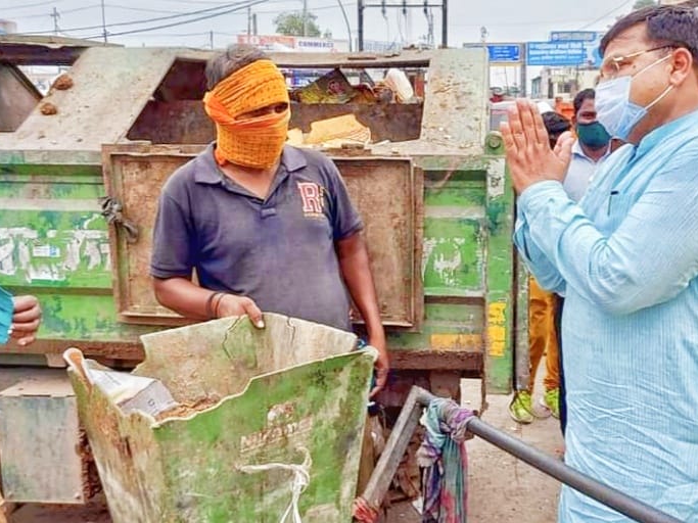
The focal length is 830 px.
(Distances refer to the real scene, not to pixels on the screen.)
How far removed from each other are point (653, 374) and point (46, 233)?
2090mm

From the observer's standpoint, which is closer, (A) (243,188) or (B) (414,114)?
(A) (243,188)

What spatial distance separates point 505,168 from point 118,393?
55.1 inches

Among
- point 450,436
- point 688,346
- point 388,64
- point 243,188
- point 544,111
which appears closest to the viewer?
point 688,346

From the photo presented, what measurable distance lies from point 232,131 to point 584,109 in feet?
7.48

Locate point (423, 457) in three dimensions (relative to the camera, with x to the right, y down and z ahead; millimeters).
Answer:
(187, 490, 2086)

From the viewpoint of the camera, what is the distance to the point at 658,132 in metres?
1.68

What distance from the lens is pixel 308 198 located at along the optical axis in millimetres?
2450

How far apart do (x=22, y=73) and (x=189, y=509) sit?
11.5ft

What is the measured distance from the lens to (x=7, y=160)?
2.86 metres

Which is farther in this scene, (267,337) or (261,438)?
(267,337)

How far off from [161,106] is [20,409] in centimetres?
184

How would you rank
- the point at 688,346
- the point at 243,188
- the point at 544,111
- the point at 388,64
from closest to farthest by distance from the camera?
1. the point at 688,346
2. the point at 243,188
3. the point at 388,64
4. the point at 544,111

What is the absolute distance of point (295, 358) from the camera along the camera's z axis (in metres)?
2.14

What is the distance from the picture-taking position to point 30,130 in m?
3.03

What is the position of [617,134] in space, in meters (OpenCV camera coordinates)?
(0.56, -0.27, 1.76)

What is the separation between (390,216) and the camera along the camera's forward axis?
8.89 ft

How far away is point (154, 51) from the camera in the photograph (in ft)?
11.3

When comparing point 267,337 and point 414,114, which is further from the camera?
point 414,114

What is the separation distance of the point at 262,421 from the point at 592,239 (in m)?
0.75

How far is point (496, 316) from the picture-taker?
2.73 metres

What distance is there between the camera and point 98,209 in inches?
112

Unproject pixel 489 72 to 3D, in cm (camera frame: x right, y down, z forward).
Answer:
(56, -76, 333)
